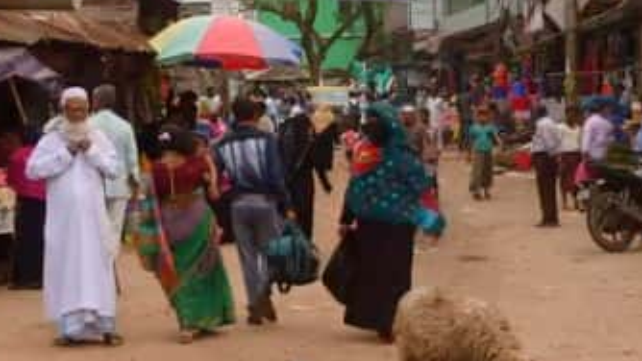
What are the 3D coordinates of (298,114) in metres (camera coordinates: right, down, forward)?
(-0.25, -0.76, 17.58)

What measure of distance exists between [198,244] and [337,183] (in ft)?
78.1

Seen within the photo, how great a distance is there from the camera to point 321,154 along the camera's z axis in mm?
16491

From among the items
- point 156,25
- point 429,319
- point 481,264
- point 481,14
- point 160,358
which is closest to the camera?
point 429,319

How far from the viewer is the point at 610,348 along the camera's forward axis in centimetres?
1000

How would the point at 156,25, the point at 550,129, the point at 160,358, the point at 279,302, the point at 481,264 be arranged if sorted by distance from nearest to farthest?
1. the point at 160,358
2. the point at 279,302
3. the point at 481,264
4. the point at 550,129
5. the point at 156,25

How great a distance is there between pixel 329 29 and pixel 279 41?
2060 inches

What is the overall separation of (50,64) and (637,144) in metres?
7.56

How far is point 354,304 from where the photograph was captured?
33.8ft

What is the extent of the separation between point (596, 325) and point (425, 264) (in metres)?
5.02

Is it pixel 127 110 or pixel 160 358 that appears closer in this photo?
pixel 160 358

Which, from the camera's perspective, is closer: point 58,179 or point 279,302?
point 58,179

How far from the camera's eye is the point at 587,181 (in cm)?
1804

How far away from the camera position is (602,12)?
3204 cm

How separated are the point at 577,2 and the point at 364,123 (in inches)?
897

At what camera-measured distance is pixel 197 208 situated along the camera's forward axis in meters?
10.8

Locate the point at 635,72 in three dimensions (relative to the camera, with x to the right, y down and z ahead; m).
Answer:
(6.30, -2.18, 30.63)

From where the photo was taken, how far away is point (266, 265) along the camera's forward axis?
36.1ft

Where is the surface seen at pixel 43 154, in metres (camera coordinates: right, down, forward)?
(-1.96, -0.18, 10.81)

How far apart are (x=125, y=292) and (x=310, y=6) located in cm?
4314

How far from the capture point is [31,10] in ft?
55.6

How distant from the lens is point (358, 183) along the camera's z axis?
33.3ft
